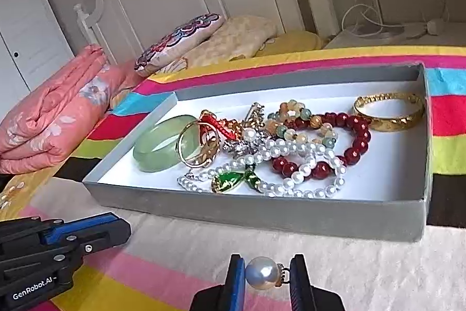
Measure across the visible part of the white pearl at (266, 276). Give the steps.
Physical size: about 1.3 cm
Endpoints: (266, 257), (266, 289)
Apparent size = 289 - 257 = 32 px
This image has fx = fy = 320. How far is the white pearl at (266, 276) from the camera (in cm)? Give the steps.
Depth = focal length * physical size / apparent size = 320 * 1.3 / 32 = 13.0 cm
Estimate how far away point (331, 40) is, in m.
0.906
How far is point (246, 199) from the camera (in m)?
0.181
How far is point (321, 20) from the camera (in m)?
0.979
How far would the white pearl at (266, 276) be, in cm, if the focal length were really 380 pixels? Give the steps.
Depth = focal length * physical size / apparent size = 380 * 1.3 / 32 = 15.4 cm
